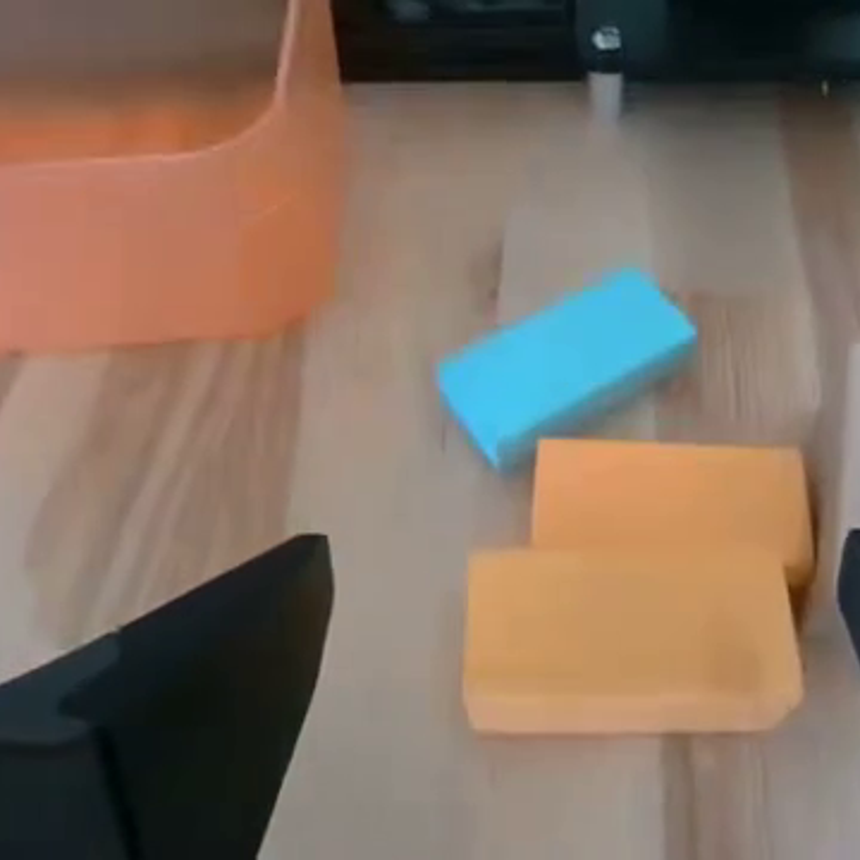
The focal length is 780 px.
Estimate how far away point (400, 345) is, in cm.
21.8
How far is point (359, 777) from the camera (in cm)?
15.9
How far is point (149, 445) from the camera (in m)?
0.20
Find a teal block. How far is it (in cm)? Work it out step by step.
Pixel: (567, 361)
Edge pixels: (463, 421), (668, 300)
Apparent span = sqrt((668 - 463)^2 + (421 - 300)^2) = 238 px
Actual span ≈ 6.3 cm
Distance = focal length * actual span / apparent span = 780 * 6.3 / 238 = 20.6 cm
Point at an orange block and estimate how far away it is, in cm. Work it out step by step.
Pixel: (631, 641)
Edge pixels: (467, 640), (794, 640)
Apparent span = 794 - 467 = 327 px
Actual span ≈ 6.1 cm
Distance = focal length * actual span / apparent span = 780 * 6.1 / 327 = 14.6 cm
